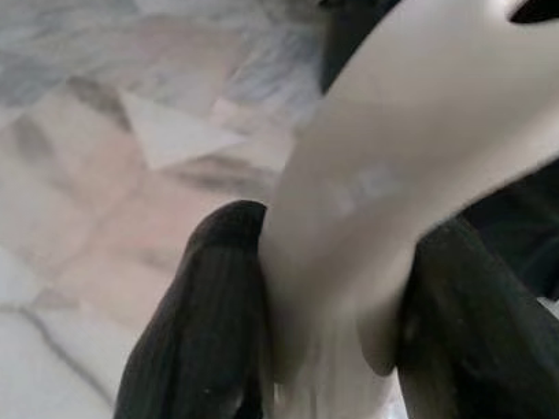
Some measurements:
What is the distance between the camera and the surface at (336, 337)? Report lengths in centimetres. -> 7.4 cm
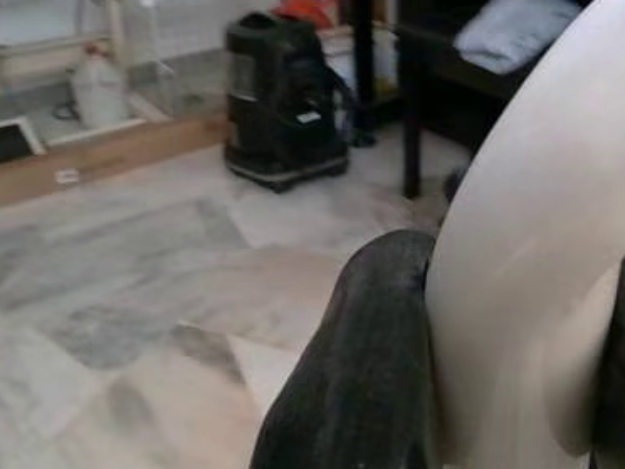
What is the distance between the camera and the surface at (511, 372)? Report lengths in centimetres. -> 6.7 cm
